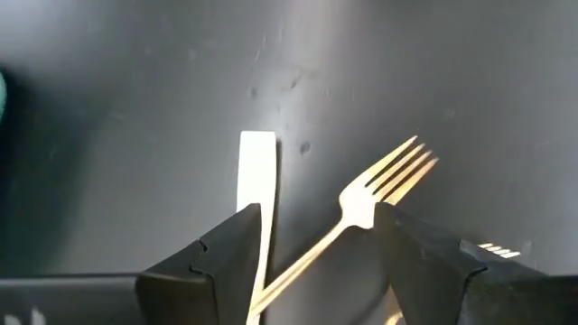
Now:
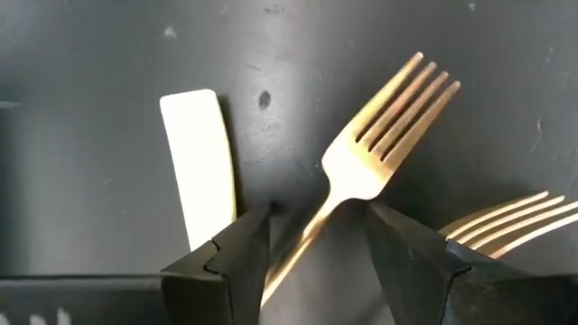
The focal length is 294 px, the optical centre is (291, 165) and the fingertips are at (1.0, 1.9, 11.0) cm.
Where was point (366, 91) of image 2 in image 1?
[377, 153]
